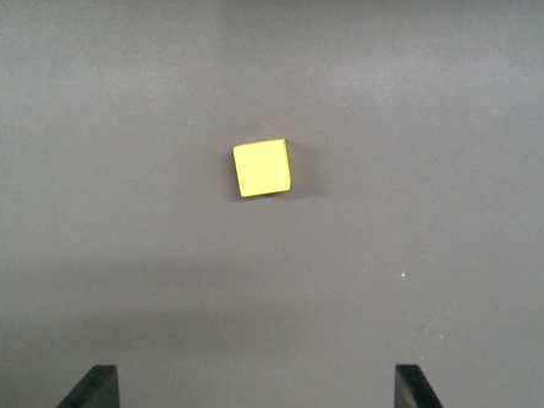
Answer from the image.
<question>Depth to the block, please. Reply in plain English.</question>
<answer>Approximately 462 mm.</answer>
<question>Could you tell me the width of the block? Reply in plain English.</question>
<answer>The block: about 49 mm.</answer>
